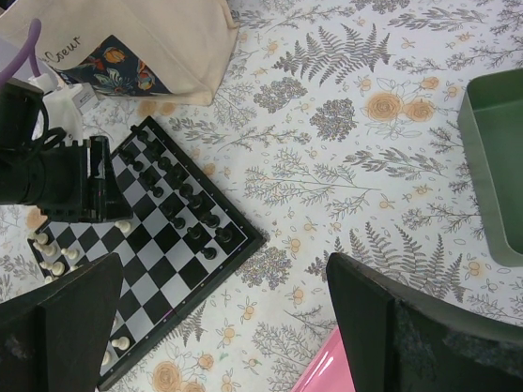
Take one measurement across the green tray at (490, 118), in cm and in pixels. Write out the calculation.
True size ≈ 17.7 cm
Opposite edges: (490, 74), (490, 252)
Size in pixels = 252 - 74 = 178 px
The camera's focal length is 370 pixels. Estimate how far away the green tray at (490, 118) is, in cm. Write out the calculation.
Distance = focal length · true size / size in pixels = 370 · 17.7 / 178 = 36.8 cm
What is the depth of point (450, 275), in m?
0.367
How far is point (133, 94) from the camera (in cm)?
55.7
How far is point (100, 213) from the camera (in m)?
0.396
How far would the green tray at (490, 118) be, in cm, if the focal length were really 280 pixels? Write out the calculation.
Distance = focal length · true size / size in pixels = 280 · 17.7 / 178 = 27.8 cm
